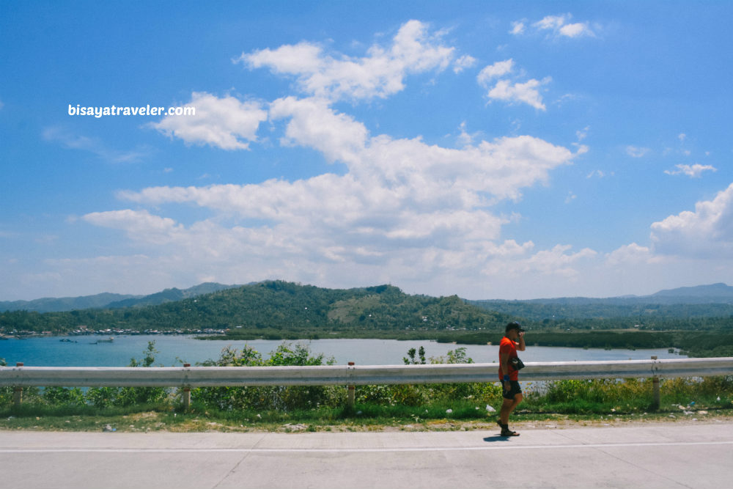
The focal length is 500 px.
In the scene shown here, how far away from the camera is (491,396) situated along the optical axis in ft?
34.2

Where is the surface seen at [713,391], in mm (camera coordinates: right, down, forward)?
(7449, 3146, 10695)

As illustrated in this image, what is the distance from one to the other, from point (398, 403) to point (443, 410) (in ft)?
3.38

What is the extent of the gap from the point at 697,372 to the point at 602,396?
6.08ft

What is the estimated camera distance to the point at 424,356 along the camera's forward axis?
1205cm

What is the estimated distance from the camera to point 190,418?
340 inches

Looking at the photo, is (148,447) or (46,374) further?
(46,374)

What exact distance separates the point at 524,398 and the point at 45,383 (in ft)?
29.7

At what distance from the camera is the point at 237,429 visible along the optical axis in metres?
8.15

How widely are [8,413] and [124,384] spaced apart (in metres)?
2.13

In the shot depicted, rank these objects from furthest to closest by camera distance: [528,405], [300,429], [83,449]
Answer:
[528,405]
[300,429]
[83,449]

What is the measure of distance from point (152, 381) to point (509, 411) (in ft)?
20.2

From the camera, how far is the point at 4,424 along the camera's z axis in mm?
8266

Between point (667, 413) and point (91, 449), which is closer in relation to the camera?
point (91, 449)

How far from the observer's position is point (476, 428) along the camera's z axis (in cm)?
823

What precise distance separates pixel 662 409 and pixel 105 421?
10.2 meters

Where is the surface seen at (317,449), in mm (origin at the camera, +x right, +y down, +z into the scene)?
(-664, 2794, 6785)

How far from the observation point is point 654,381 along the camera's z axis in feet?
31.7

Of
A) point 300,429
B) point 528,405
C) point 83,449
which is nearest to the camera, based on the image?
point 83,449

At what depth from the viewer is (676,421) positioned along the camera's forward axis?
870 centimetres

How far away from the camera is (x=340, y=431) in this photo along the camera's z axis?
802 centimetres

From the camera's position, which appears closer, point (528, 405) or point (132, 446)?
point (132, 446)

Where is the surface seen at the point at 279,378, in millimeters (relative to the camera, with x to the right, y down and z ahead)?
(-1547, 2389, 8875)
